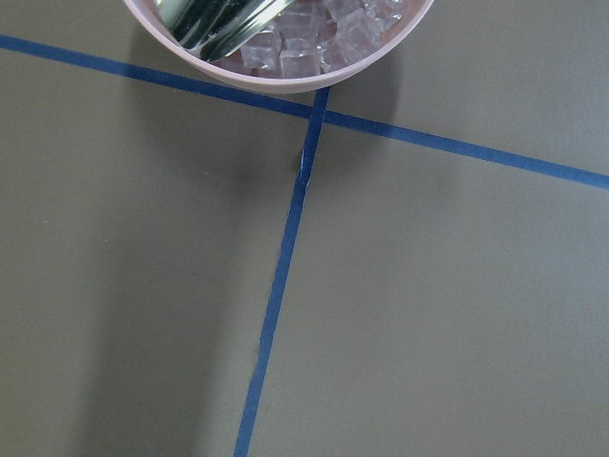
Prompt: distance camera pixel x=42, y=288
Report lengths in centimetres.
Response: 32.9

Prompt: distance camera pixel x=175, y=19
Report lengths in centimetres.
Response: 27.3

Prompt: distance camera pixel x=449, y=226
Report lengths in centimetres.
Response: 34.3

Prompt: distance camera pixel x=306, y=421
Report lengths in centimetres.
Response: 33.6

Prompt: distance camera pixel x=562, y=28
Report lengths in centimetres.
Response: 34.9

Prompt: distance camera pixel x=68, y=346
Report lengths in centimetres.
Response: 32.9

